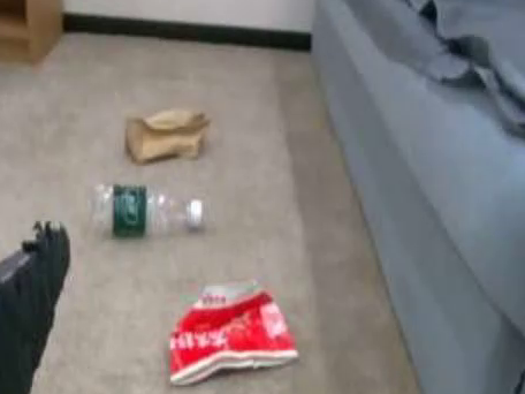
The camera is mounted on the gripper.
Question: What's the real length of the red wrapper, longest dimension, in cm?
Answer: About 16 cm

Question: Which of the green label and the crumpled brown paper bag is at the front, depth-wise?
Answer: The green label

